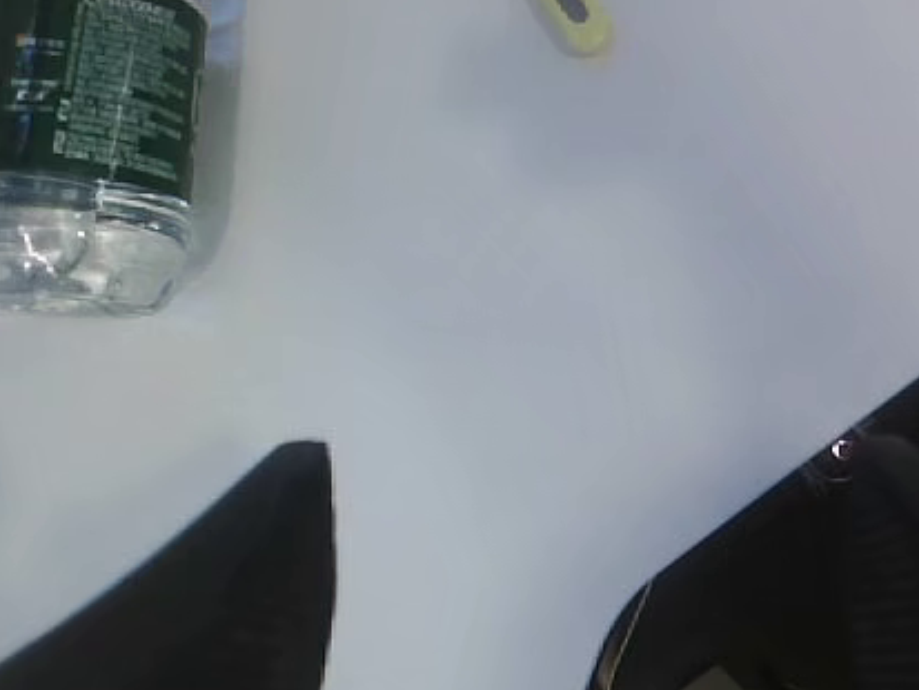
The side-to-side move that centers the gripper on the bottle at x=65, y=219 is 127 mm to the left.
The forward offset of the bottle from the gripper's fingertips along the approach axis is 152 mm.
